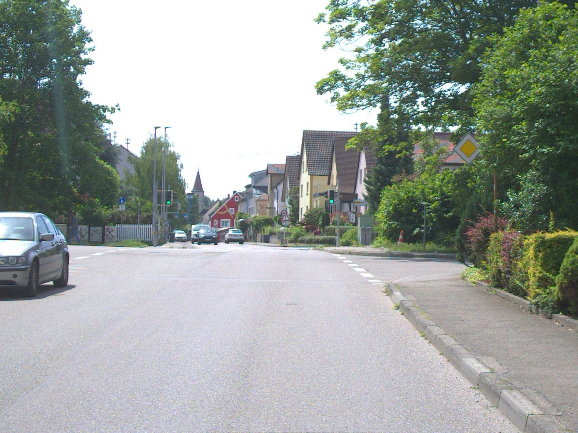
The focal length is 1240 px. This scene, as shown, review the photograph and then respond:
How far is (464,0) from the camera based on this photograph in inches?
1745

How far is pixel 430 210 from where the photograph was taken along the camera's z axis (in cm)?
5166

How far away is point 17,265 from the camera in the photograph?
779 inches

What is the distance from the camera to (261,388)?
33.5ft

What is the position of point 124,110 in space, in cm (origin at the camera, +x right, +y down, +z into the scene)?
(-885, -566, 6648)

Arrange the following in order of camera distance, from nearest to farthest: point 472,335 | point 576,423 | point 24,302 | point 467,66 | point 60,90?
point 576,423, point 472,335, point 24,302, point 467,66, point 60,90

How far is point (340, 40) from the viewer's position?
44233mm

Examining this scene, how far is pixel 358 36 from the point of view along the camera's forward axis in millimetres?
44316

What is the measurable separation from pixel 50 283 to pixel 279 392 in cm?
1152

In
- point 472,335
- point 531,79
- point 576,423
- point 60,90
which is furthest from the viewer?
point 60,90

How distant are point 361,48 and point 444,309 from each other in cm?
2907

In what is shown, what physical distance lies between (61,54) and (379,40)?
960 inches

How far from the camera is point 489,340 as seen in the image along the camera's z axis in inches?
497

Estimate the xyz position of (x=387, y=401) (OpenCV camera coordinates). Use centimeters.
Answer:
(76, 142, 955)

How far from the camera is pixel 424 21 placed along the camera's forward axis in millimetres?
45075

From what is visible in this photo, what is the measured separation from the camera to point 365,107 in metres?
45.9

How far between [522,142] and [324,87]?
26.4 meters

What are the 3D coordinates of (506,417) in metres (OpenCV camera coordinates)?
(1.57, 1.44, 8.91)

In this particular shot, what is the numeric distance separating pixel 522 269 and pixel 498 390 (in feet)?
27.6

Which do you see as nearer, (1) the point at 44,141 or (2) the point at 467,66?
(2) the point at 467,66

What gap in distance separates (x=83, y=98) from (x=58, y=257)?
44363 millimetres

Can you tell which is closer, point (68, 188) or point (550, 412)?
point (550, 412)

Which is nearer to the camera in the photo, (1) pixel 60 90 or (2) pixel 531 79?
(2) pixel 531 79
